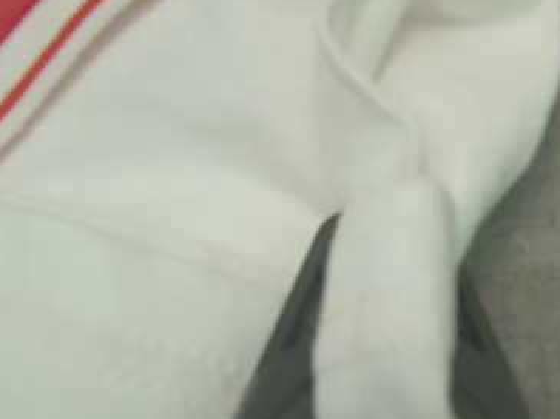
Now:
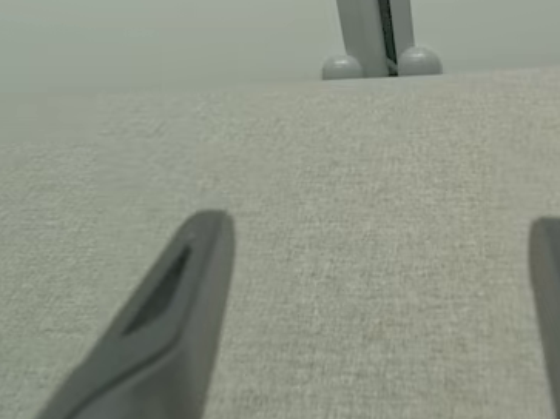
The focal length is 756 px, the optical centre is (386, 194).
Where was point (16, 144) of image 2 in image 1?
out of view
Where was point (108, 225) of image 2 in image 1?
out of view
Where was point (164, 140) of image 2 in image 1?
out of view
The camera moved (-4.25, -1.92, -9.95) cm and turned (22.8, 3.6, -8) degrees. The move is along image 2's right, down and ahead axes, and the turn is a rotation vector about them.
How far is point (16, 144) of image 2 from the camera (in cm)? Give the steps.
Same point in image 1: out of view, so can't triangulate
Depth ~ 38.0 cm
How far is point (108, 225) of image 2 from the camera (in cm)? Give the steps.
Same point in image 1: out of view, so can't triangulate
Depth ~ 29.8 cm
